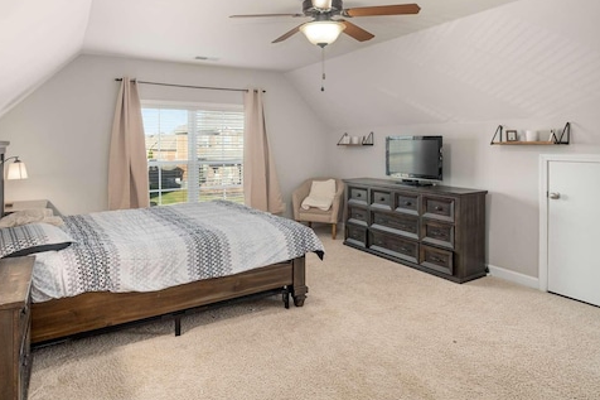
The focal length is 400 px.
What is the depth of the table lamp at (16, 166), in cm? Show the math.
Endpoints: (16, 156), (16, 180)
True size ~ 24.9 cm
Apparent size = 180 - 156 = 24 px
Distance from the camera = focal length * true size / apparent size = 400 * 24.9 / 24 = 415.0 cm
